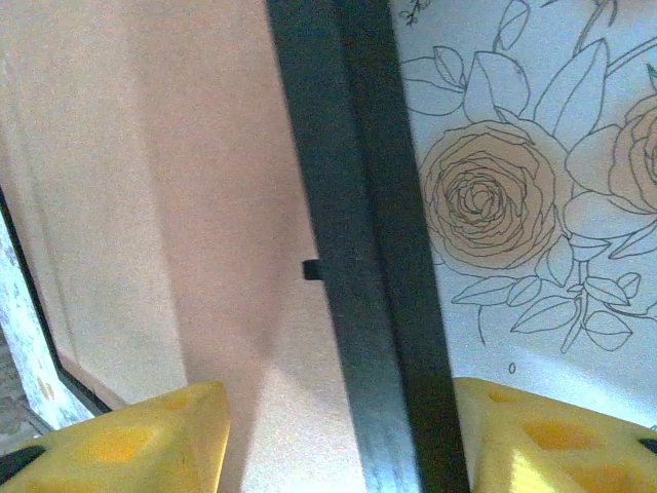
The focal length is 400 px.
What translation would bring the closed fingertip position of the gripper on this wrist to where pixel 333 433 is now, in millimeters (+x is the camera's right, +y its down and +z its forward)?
(-1, 33, 53)

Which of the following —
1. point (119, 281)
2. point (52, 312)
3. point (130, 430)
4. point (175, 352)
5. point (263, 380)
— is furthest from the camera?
point (52, 312)

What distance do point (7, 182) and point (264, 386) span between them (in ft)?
1.06

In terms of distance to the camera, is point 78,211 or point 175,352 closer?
point 175,352

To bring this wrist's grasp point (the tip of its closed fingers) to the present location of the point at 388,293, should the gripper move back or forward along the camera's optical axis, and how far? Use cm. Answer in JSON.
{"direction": "back", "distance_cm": 2.2}

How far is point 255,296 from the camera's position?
156mm

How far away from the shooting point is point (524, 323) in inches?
4.10

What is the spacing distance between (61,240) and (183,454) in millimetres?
275

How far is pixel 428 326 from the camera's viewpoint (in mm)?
77

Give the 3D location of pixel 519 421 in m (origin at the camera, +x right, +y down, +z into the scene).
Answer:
(0.033, 0.031, 0.069)

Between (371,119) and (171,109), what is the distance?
0.12 meters

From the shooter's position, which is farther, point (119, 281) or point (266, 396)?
point (119, 281)

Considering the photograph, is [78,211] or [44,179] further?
[44,179]

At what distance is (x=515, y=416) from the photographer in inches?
2.79

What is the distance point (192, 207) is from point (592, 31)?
5.68 inches

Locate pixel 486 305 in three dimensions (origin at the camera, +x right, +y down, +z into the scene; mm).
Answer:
(42, 16, 110)

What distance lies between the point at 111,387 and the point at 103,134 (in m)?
0.19

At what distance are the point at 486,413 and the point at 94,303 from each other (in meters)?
0.27

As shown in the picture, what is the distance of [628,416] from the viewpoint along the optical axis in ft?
0.31

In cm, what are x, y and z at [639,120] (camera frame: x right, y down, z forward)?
(6.1, -2.5, 7.9)

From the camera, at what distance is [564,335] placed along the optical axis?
9.8 centimetres

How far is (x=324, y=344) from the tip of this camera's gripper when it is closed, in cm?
4.3

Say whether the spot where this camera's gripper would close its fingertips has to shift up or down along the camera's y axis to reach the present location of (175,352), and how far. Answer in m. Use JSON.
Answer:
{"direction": "down", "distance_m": 0.022}

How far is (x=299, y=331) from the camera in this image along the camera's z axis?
0.471ft

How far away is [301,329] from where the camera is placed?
0.469 feet

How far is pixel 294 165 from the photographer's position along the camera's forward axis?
0.12 metres

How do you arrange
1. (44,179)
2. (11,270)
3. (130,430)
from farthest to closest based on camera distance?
(11,270) > (44,179) > (130,430)
